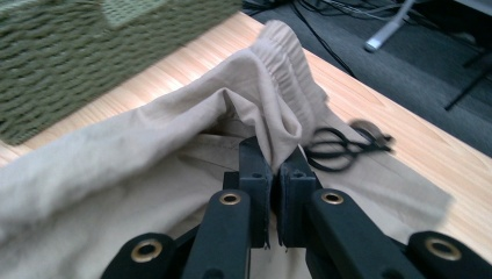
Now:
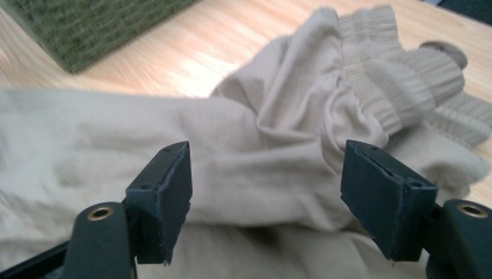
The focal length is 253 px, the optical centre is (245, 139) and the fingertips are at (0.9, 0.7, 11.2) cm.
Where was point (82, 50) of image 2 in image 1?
[25, 123]
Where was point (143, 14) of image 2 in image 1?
[93, 83]
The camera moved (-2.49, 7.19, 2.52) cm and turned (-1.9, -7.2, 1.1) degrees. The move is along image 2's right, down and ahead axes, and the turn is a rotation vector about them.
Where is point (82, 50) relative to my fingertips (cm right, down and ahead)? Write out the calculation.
In image 1: (25, 123)
Lens distortion: small
Without the rotation = (25, 123) rotated by (1.9, 7.2, -1.1) degrees = (75, 120)
Parallax in y = 120 - 50 = 70 px
Pixels from centre = 120 - 139 = -19 px
Depth = (focal length * move down - pixels from centre * move ahead) / parallax = (253 * 7.19 - (-19) * 2.52) / 70 = (1819.07 - (-47.88)) / 70 = 1866.95 / 70 = 26.7 cm
Right of the camera = (x - centre x) * depth / focal length = (82 - 245) * 26.7 / 253 = -17.2 cm
Down from the camera = (y - centre y) * depth / focal length = (50 - 139) * 26.7 / 253 = -9.4 cm
From the fingertips = (right, down, depth) - fingertips = (-17.2, -9.4, 26.7) - (0.9, 0.7, 11.2) = (-18.1, -10.1, 15.5) cm
Between the fingers? no
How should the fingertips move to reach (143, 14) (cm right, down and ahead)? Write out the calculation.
In image 1: (93, 83)
Lens distortion: small
Without the rotation = (93, 83) rotated by (1.9, 7.2, -1.1) degrees = (131, 80)
Parallax in y = 80 - 14 = 66 px
Pixels from centre = 80 - 139 = -59 px
Depth = (focal length * move down - pixels from centre * move ahead) / parallax = (253 * 7.19 - (-59) * 2.52) / 66 = (1819.07 - (-148.68)) / 66 = 1967.75 / 66 = 29.8 cm
Right of the camera = (x - centre x) * depth / focal length = (143 - 245) * 29.8 / 253 = -12.0 cm
Down from the camera = (y - centre y) * depth / focal length = (14 - 139) * 29.8 / 253 = -14.7 cm
From the fingertips = (right, down, depth) - fingertips = (-12.0, -14.7, 29.8) - (0.9, 0.7, 11.2) = (-12.9, -15.4, 18.6) cm
Between the fingers? no
